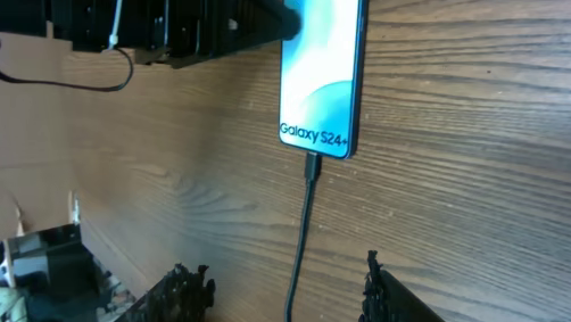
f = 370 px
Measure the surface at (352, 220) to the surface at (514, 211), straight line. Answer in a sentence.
The distance of the surface at (352, 220) from the surface at (514, 211) is about 11.3 centimetres.
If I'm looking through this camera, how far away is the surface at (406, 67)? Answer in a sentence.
From the look of it, the surface at (406, 67) is 23.3 centimetres from the camera.
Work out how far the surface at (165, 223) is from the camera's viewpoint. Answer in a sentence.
The estimated depth of the surface at (165, 223) from the camera is 52.1 centimetres.
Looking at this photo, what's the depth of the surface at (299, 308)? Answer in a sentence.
The surface at (299, 308) is at a depth of 34.6 centimetres.
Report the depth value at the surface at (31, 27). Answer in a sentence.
The surface at (31, 27) sits 20.2 centimetres from the camera.
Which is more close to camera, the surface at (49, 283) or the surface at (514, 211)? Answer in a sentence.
From the camera's viewpoint, the closer of the surface at (49, 283) and the surface at (514, 211) is the surface at (514, 211).
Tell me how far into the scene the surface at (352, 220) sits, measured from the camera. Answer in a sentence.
The surface at (352, 220) appears at a camera distance of 28.4 centimetres.
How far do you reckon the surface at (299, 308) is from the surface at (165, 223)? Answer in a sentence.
distance from the surface at (299, 308) to the surface at (165, 223) is roughly 25.8 centimetres
